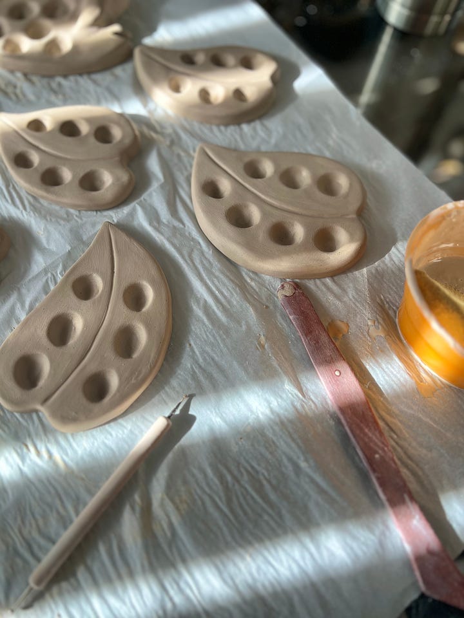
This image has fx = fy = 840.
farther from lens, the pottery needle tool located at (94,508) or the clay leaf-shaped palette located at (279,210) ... The clay leaf-shaped palette.
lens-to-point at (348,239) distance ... 515 millimeters.
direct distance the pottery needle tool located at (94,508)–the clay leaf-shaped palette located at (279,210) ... 215 millimeters.
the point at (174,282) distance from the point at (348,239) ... 109 millimeters.
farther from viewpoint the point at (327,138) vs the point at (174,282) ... The point at (327,138).
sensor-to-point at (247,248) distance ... 504 millimeters.
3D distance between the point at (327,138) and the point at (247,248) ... 122 millimeters.
